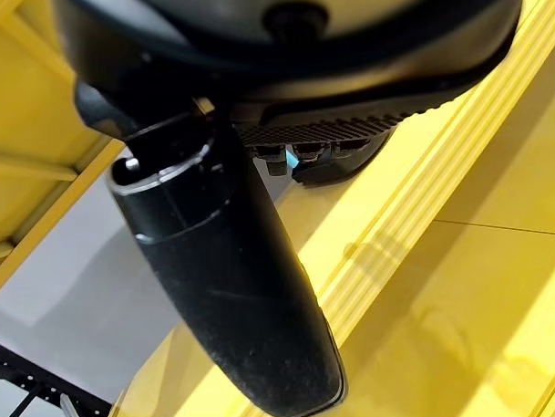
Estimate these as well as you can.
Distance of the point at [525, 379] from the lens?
404mm.
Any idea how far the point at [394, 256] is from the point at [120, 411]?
667mm.
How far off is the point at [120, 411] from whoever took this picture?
580mm.
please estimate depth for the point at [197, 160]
55mm.
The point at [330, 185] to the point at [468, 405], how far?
422mm.
